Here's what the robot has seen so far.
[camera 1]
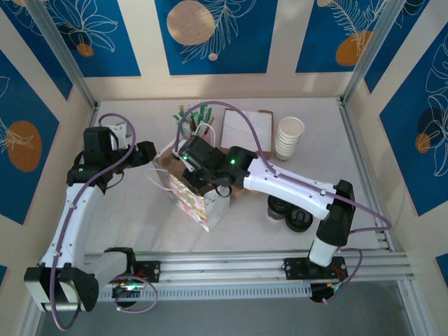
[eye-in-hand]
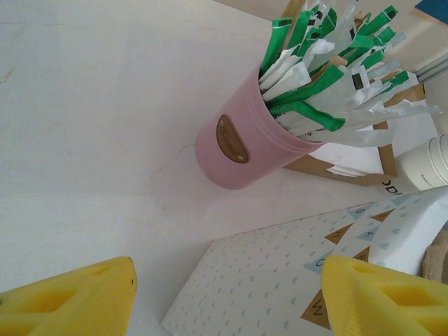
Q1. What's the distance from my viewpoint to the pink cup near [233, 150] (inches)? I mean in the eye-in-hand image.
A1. 11.7 in.

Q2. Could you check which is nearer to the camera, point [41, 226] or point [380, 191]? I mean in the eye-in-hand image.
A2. Point [41, 226].

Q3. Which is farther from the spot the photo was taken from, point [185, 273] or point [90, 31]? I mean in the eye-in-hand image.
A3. Point [90, 31].

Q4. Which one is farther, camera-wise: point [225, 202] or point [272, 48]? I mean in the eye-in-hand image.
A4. Point [225, 202].

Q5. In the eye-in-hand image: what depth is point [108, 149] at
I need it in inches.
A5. 12.6 in.

